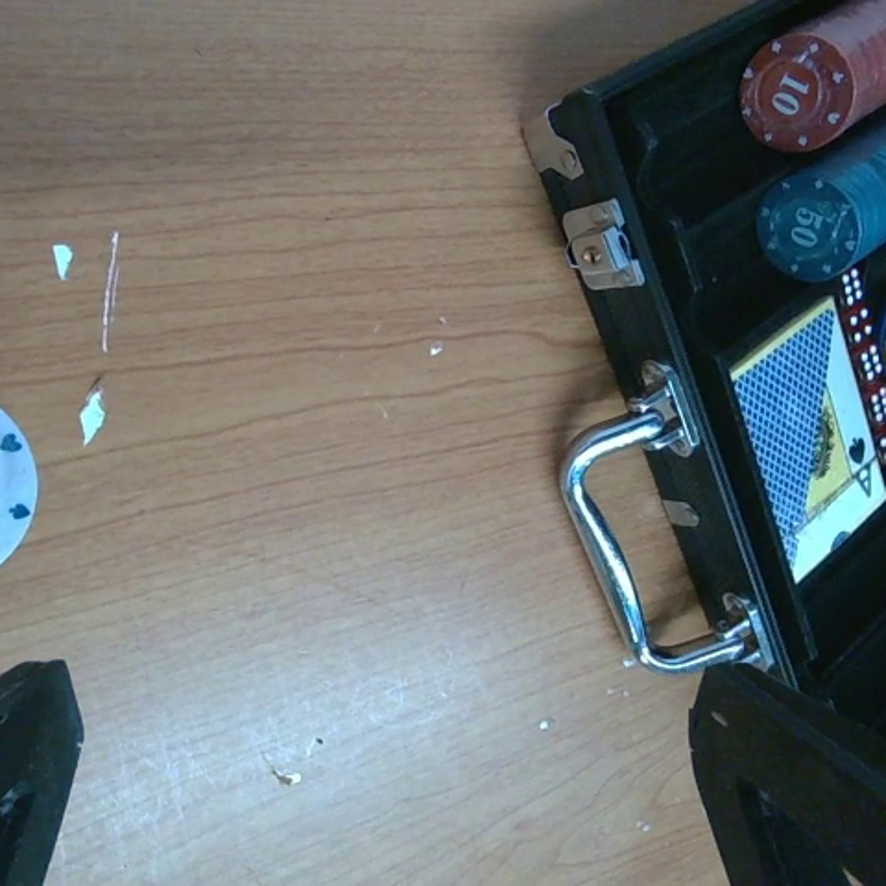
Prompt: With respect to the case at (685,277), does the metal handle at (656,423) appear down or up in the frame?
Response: down

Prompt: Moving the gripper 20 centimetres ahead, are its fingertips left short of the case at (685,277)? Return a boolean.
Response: false

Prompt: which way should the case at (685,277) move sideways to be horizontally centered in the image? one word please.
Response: left

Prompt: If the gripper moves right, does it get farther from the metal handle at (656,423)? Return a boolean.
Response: false

